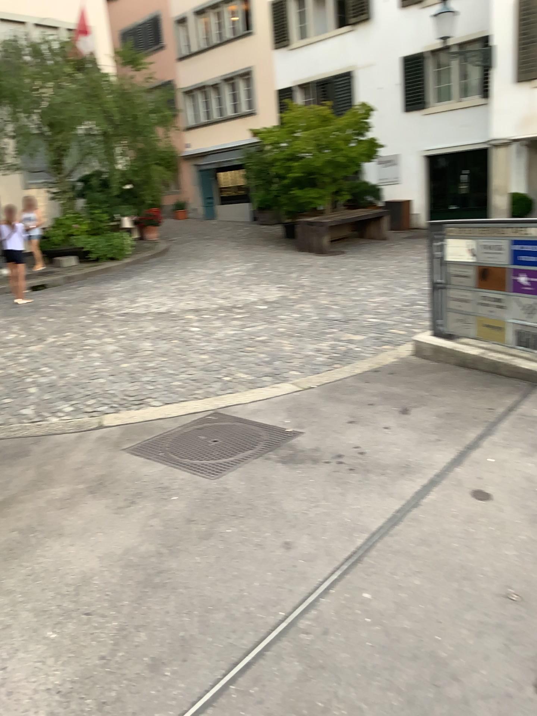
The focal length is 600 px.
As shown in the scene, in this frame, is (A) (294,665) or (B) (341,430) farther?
(B) (341,430)

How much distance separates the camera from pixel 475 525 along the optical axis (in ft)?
8.28

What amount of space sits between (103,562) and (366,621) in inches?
44.3

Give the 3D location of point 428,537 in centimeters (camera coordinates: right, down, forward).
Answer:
(66, 75, 247)

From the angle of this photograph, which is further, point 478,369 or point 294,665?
point 478,369

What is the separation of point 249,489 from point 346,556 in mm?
802

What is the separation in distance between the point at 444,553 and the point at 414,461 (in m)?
0.88

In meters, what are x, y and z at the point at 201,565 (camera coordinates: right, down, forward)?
(-0.28, 0.85, 2.41)

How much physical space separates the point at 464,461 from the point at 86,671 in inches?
81.7

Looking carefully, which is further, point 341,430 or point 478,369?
point 478,369

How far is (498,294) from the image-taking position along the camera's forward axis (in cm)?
449

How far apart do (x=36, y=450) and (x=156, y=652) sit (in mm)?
2225

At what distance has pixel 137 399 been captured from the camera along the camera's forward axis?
188 inches

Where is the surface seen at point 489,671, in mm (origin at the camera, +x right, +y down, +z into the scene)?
(653, 936, 1767)

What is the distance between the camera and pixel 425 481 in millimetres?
2961

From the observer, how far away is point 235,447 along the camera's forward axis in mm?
3670

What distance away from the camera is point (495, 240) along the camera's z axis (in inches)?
176

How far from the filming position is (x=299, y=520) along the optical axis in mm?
2701

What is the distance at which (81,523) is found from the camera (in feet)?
9.31

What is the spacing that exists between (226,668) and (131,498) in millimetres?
1354

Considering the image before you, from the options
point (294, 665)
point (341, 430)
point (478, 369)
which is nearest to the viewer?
point (294, 665)

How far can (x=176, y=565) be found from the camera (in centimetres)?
243

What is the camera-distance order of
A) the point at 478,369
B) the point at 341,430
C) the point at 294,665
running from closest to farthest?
the point at 294,665 < the point at 341,430 < the point at 478,369
